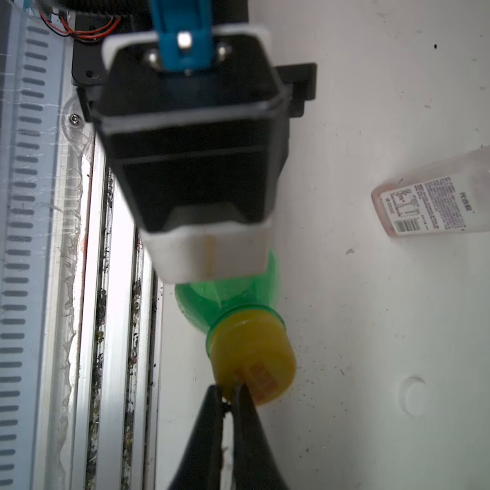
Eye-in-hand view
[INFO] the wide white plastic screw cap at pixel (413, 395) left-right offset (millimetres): 225 right
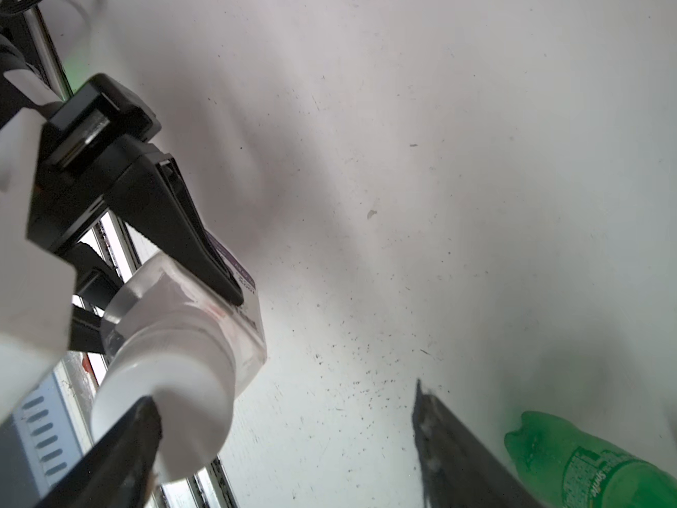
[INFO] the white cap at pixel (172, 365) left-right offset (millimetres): 33 left
